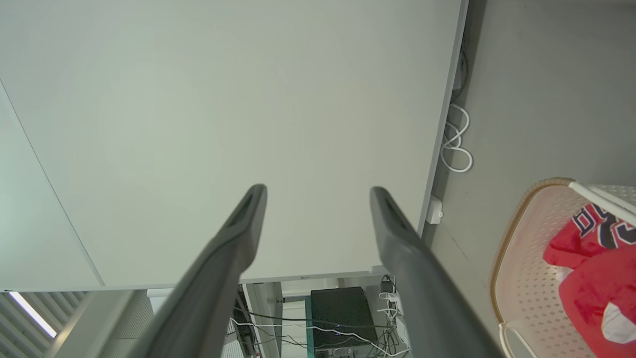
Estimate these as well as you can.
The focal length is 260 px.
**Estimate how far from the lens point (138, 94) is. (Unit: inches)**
It's roughly 25.0in from the lens.

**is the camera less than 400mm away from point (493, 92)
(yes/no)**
no

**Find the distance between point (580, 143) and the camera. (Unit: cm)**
It's about 42.5cm away.

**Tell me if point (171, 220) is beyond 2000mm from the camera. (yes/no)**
no

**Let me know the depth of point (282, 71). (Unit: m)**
Approximately 0.641m.

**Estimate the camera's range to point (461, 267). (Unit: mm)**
Close to 798mm.

